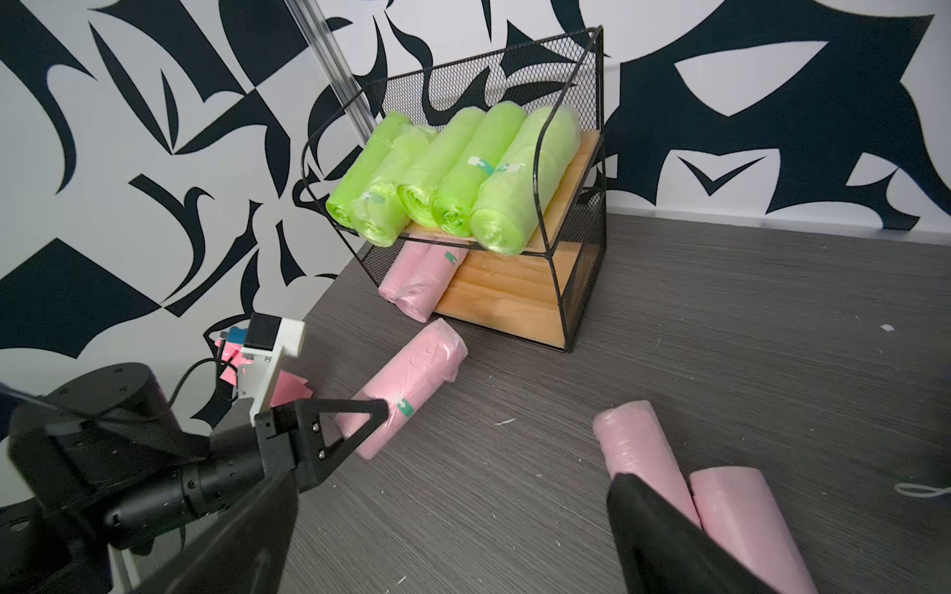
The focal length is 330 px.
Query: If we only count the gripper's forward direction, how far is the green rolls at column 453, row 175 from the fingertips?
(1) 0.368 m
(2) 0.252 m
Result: 2
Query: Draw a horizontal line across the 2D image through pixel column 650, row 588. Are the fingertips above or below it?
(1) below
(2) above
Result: 2
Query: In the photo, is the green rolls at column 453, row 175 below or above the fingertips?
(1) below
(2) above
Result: 2
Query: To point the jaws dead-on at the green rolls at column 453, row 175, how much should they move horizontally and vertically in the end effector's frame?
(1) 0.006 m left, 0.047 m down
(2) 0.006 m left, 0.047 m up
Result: 2
